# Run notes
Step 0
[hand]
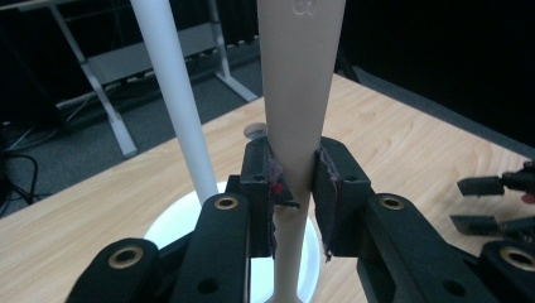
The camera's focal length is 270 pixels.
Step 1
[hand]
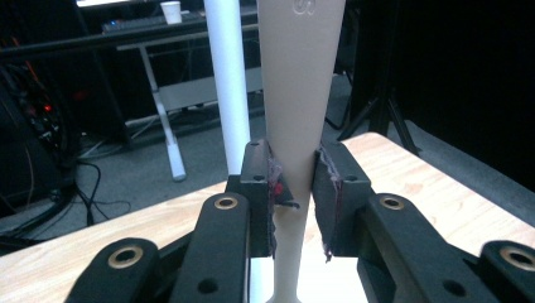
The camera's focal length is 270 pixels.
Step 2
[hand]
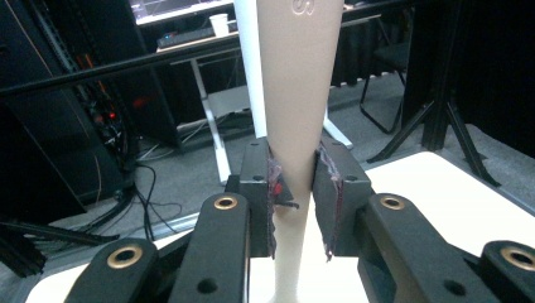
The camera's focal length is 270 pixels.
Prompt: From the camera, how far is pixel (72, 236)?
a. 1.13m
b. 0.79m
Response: a.

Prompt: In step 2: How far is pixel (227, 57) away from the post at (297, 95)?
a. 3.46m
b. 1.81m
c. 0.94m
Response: b.

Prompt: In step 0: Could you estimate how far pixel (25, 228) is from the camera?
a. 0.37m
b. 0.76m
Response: a.

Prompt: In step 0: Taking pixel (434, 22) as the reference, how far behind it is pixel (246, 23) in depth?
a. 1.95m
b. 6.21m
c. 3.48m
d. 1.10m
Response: d.

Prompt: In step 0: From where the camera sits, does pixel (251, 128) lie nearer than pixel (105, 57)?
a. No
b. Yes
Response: b.

